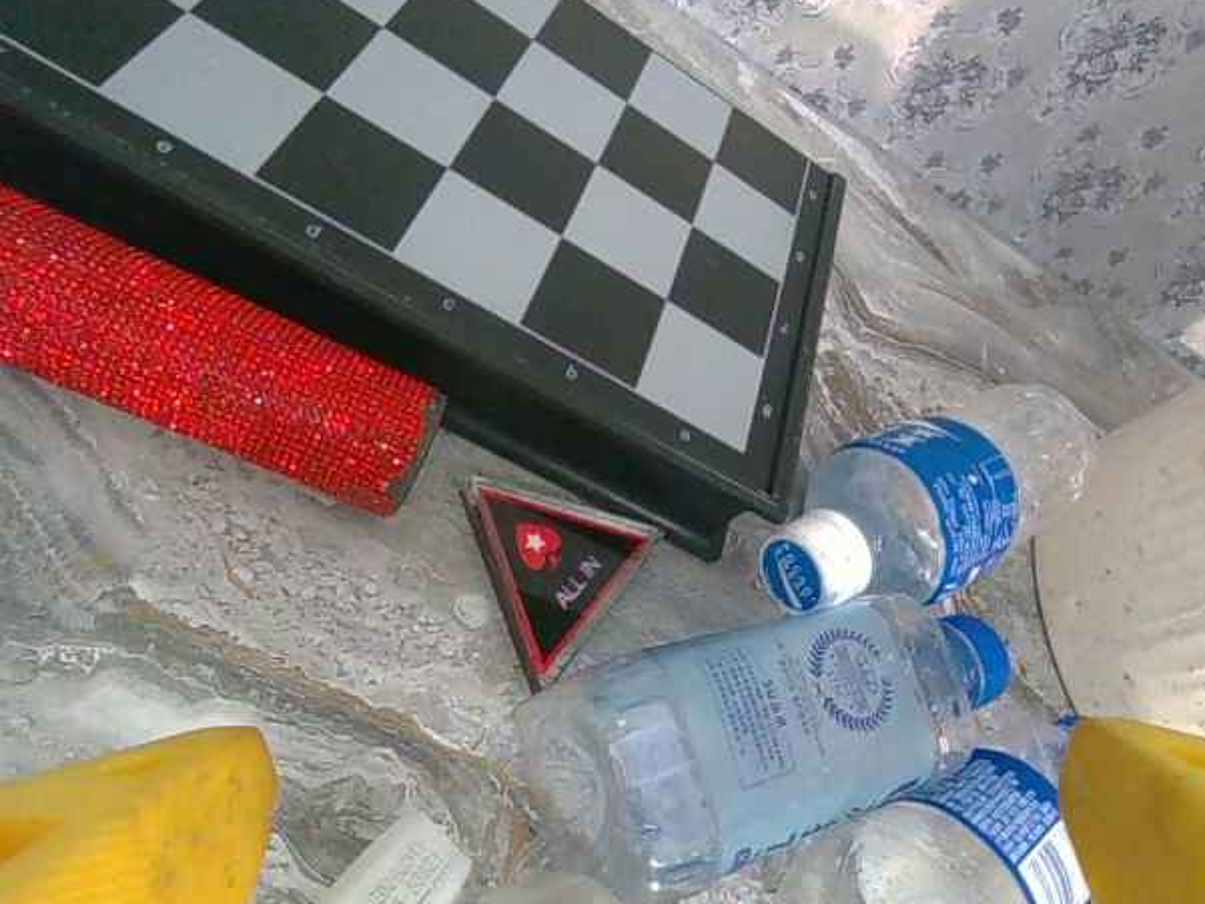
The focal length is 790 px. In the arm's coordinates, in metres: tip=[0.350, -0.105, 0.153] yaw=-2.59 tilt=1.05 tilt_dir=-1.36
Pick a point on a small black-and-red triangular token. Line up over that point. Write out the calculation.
Small black-and-red triangular token: at (564, 560)
Spot straight below the gripper: (435, 829)
Error right in the image ≈ 0.038 m
Error up in the image ≈ 0.080 m
Image right, in the arm's axes = (cos(yaw), sin(yaw)) = (cos(-2.59), sin(-2.59)) = (-0.852, -0.524)
Image up, in the arm's axes = (-sin(yaw), cos(yaw)) = (0.524, -0.852)
Move = error right × image right + error up × image up = 0.038 × (-0.852, -0.524) + 0.080 × (0.524, -0.852) = (0.010, -0.088) m
Goal = tip + move = (0.350, -0.105) + (0.010, -0.088) = (0.360, -0.193) m
Length of the move = √(0.010² + (-0.088)²) = 0.089 m
Lined up before moving (within 0.02 m)? 0.089 ≥ 0.02, so no
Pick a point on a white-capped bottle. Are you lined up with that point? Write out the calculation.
White-capped bottle: at (919, 506)
Spot straight below the gripper: (435, 829)
Error right in the image ≈ 0.136 m
Error up in the image ≈ 0.099 m
Image right, in the arm's axes = (cos(yaw), sin(yaw)) = (cos(-2.59), sin(-2.59)) = (-0.852, -0.524)
Image up, in the arm's axes = (-sin(yaw), cos(yaw)) = (0.524, -0.852)
Move = error right × image right + error up × image up = 0.136 × (-0.852, -0.524) + 0.099 × (0.524, -0.852) = (-0.064, -0.156) m
Goal = tip + move = (0.350, -0.105) + (-0.064, -0.156) = (0.286, -0.261) m
Length of the move = √((-0.064)² + (-0.156)²) = 0.169 m
Lined up (within 0.02 m)? 0.169 ≥ 0.02, so no
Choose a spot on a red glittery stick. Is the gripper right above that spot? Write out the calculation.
Red glittery stick: at (101, 319)
Spot straight below the gripper: (435, 829)
Error right in the image ≈ -0.091 m
Error up in the image ≈ 0.102 m
Image right, in the arm's axes = (cos(yaw), sin(yaw)) = (cos(-2.59), sin(-2.59)) = (-0.852, -0.524)
Image up, in the arm's axes = (-sin(yaw), cos(yaw)) = (0.524, -0.852)
Move = error right × image right + error up × image up = -0.091 × (-0.852, -0.524) + 0.102 × (0.524, -0.852) = (0.131, -0.039) m
Goal = tip + move = (0.350, -0.105) + (0.131, -0.039) = (0.481, -0.144) m
Length of the move = √(0.131² + (-0.039)²) = 0.137 m
Lined up (within 0.02 m)? 0.137 ≥ 0.02, so no
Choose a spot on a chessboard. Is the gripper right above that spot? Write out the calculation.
Chessboard: at (594, 249)
Spot straight below the gripper: (435, 829)
Error right in the image ≈ 0.026 m
Error up in the image ≈ 0.173 m
Image right, in the arm's axes = (cos(yaw), sin(yaw)) = (cos(-2.59), sin(-2.59)) = (-0.852, -0.524)
Image up, in the arm's axes = (-sin(yaw), cos(yaw)) = (0.524, -0.852)
Move = error right × image right + error up × image up = 0.026 × (-0.852, -0.524) + 0.173 × (0.524, -0.852) = (0.069, -0.161) m
Goal = tip + move = (0.350, -0.105) + (0.069, -0.161) = (0.419, -0.266) m
Length of the move = √(0.069² + (-0.161)²) = 0.175 m
Lined up (within 0.02 m)? 0.175 ≥ 0.02, so no
